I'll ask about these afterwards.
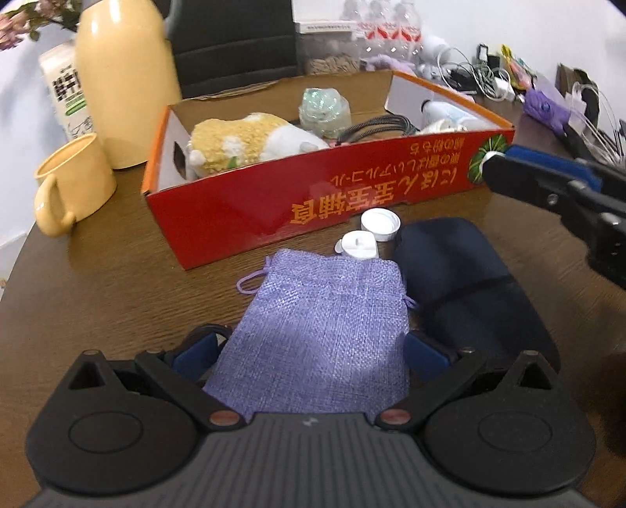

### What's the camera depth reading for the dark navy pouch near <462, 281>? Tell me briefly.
Close to 150 millimetres.

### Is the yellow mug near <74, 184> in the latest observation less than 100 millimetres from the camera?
no

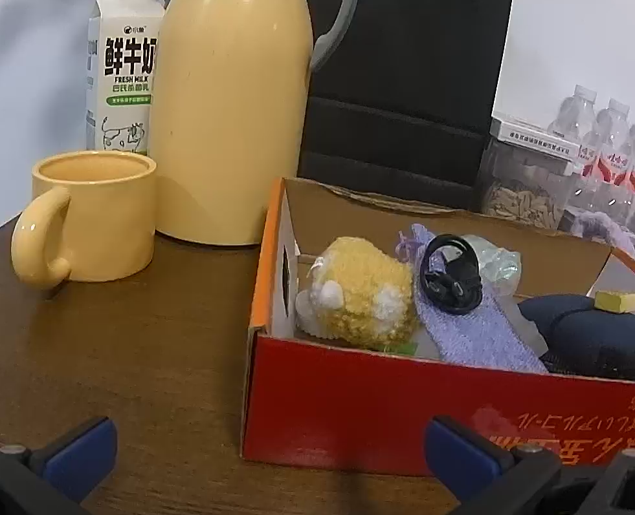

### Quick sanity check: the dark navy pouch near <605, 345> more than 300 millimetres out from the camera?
no

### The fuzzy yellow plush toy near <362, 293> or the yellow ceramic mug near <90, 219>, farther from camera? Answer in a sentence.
It's the yellow ceramic mug.

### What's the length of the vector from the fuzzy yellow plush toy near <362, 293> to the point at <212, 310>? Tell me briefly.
~115 millimetres

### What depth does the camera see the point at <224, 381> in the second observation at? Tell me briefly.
252 millimetres from the camera.

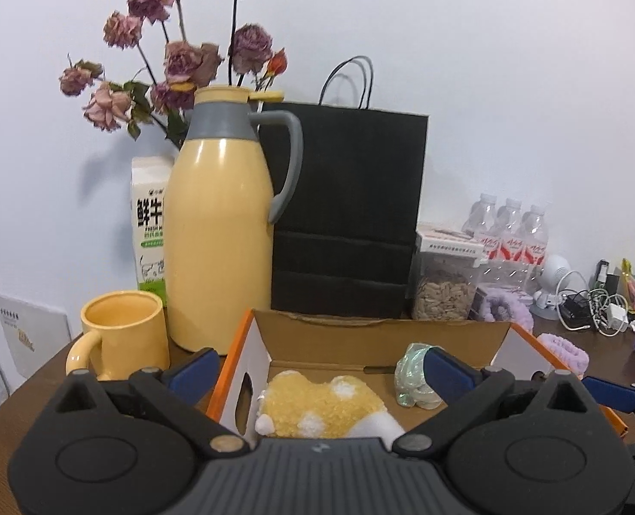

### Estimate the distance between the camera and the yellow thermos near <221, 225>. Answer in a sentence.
Its depth is about 328 millimetres.

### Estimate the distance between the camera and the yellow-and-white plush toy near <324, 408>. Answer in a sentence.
It's roughly 213 millimetres from the lens.

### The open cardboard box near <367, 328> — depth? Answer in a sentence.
The open cardboard box near <367, 328> sits about 344 millimetres away.

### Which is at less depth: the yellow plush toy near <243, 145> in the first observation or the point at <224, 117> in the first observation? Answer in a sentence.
The yellow plush toy near <243, 145> in the first observation is nearer.

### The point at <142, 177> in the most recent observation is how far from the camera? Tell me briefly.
406 millimetres.

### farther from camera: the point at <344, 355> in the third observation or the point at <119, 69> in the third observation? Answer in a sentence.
It would be the point at <119, 69> in the third observation.

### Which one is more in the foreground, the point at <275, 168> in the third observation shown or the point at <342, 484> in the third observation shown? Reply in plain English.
Going with the point at <342, 484> in the third observation shown.

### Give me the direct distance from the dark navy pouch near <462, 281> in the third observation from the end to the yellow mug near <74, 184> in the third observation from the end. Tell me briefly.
Around 369 millimetres.

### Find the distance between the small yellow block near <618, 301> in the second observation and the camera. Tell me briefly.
Roughly 256 millimetres from the viewpoint.

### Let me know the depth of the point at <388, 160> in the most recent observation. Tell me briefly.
Around 448 millimetres.

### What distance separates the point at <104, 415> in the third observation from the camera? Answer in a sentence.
Its depth is about 57 millimetres.

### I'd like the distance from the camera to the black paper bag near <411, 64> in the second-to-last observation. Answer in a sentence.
It's about 493 millimetres away.

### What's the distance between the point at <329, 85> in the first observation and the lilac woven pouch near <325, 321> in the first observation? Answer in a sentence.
I'd say 333 millimetres.

